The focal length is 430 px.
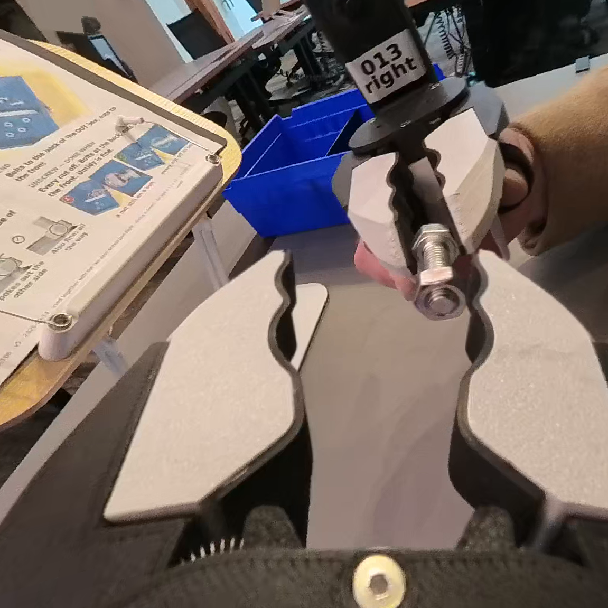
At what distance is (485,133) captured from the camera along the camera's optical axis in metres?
0.17

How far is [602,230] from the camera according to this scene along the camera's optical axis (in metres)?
0.34

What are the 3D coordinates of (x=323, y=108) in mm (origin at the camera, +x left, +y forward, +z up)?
(-36, 662, 310)

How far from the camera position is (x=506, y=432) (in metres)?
0.07

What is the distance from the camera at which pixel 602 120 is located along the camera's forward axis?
0.904 ft

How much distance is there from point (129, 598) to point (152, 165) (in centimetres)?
38.8

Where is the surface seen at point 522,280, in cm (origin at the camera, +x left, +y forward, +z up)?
(-5.7, 10.1, 0.6)

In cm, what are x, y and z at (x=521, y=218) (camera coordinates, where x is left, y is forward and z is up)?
(-15.7, 28.0, 6.2)

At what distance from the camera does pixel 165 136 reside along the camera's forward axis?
0.42 m

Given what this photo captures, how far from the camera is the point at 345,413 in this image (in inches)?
13.89

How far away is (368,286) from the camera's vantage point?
1.477 feet

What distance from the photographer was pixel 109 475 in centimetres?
7.2

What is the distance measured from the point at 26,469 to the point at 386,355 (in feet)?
1.36

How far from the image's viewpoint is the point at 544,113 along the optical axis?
0.955ft
